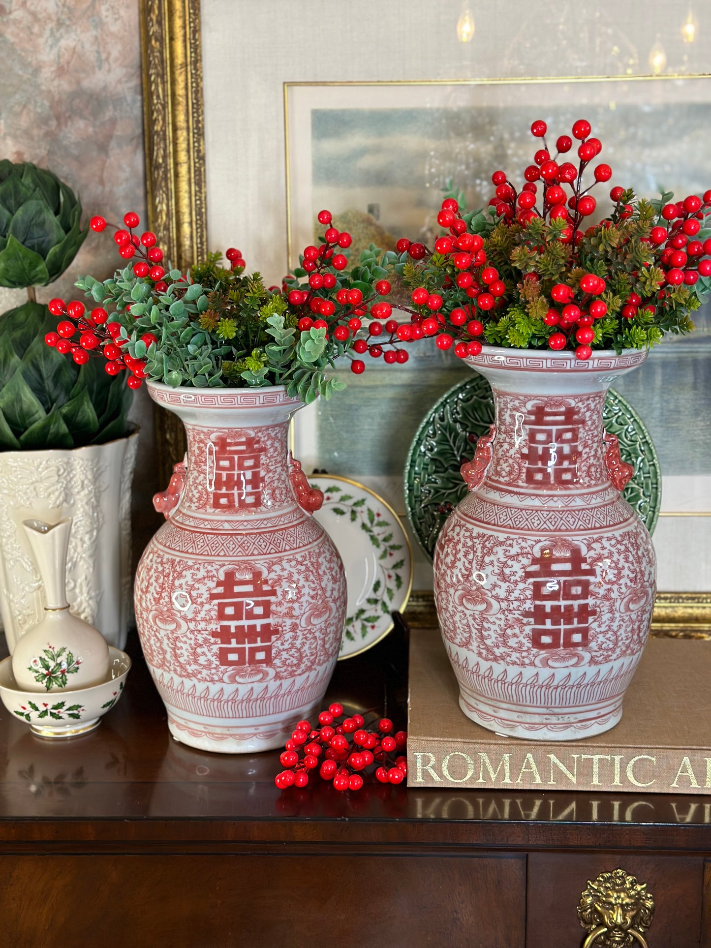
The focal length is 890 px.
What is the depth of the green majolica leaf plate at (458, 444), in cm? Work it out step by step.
Endpoints: (404, 466), (659, 466)
Physical size ≈ 28.0 cm
Size in the image = 659 - 404 = 255 px
Depth = focal length × physical size / size in the image = 890 × 28.0 / 255 = 97.7 cm
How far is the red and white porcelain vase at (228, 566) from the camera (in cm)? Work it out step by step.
Endpoints: (247, 388), (235, 753)
Physical size ≈ 32.3 cm
Size in the image = √((247 - 235)² + (753 - 388)²) = 365 px
Depth = focal length × physical size / size in the image = 890 × 32.3 / 365 = 78.8 cm
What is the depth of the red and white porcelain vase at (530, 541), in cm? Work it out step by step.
Endpoints: (545, 351), (542, 739)
Physical size ≈ 32.8 cm
Size in the image = √((545 - 542)² + (739 - 351)²) = 388 px
Depth = focal length × physical size / size in the image = 890 × 32.8 / 388 = 75.2 cm
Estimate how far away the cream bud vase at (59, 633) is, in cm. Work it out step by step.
Endpoints: (67, 518), (67, 690)
Physical size ≈ 16.3 cm
Size in the image = 690 - 518 = 172 px
Depth = focal length × physical size / size in the image = 890 × 16.3 / 172 = 84.3 cm
